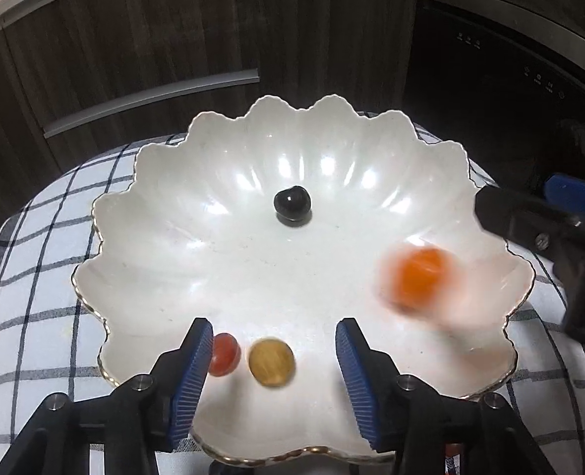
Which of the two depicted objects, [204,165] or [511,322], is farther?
[204,165]

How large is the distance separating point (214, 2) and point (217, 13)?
27 mm

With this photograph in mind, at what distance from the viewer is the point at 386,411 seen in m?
0.07

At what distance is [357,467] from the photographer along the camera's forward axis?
132 millimetres

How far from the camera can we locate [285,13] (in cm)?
55.7

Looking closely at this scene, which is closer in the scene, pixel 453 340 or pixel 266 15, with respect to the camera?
pixel 453 340

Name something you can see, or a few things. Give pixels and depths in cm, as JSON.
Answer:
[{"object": "cloth", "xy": [30, 307], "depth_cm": 18.5}, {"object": "scalloped white gold-rimmed bowl", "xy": [159, 188], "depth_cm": 22.0}]

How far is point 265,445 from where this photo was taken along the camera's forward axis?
101 millimetres

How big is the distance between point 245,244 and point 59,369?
0.574 ft

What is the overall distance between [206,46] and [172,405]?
71.0 centimetres

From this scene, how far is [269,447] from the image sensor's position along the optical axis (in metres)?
0.10

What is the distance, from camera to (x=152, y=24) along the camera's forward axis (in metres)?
0.49

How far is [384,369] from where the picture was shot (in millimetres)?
83

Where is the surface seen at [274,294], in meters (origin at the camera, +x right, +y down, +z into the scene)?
(-0.012, 0.038, 0.202)

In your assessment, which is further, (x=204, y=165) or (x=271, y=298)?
(x=204, y=165)

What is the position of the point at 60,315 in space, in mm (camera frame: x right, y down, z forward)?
(-183, 61, 186)

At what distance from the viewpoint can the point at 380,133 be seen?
9.97 inches

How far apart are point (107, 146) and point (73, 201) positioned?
49.8 centimetres
